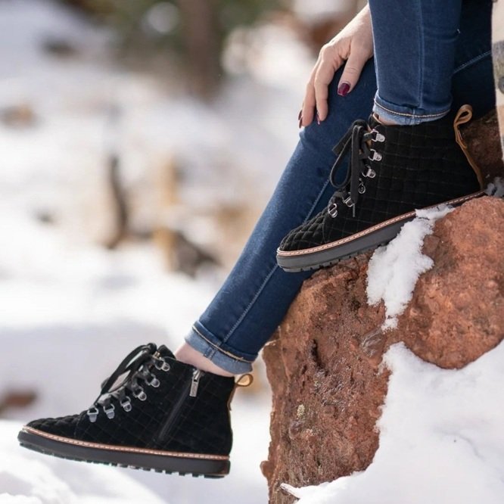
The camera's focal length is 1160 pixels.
depth to the quilted black suede boot near (147, 420): 1.49 m
the quilted suede upper near (155, 412) depth (from camera): 1.49 m
measured depth of the leather heel pull loop near (461, 141): 1.33 m
distance camera to the surface at (468, 302): 1.27 m
